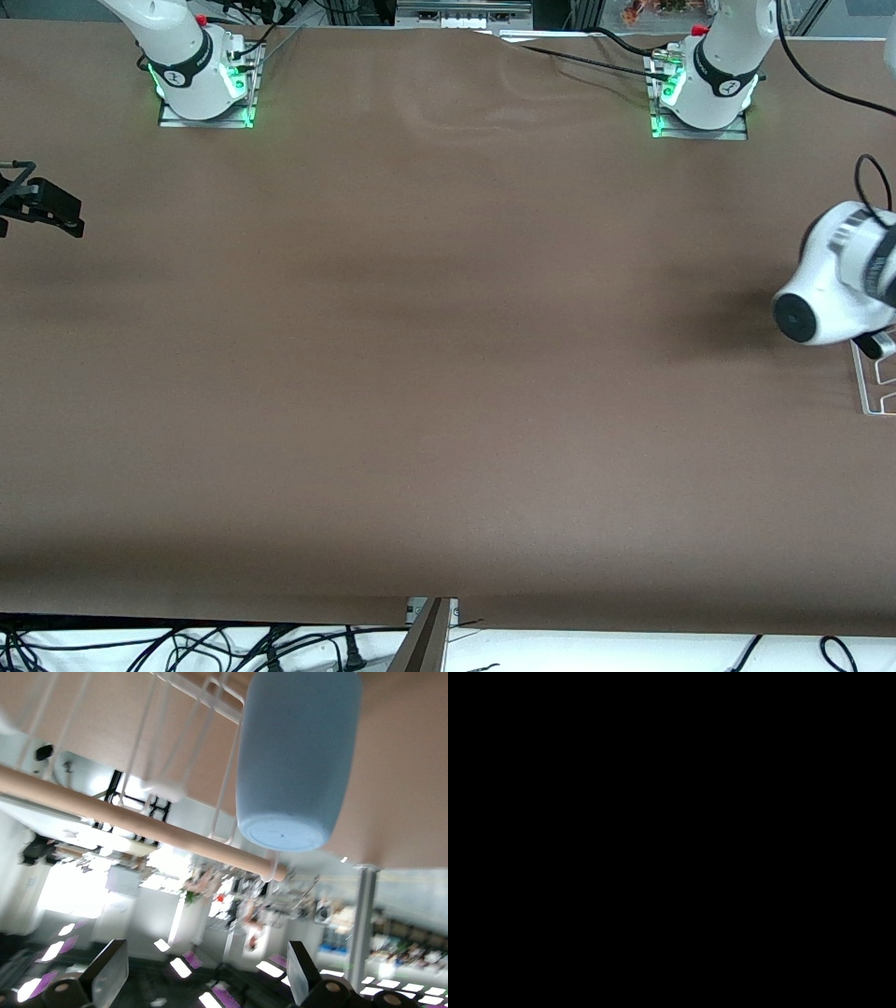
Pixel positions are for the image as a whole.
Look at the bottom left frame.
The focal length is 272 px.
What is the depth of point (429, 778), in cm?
32.1
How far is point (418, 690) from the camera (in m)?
0.212
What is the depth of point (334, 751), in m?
0.163
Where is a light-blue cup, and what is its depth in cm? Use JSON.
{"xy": [294, 764], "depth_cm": 16.0}
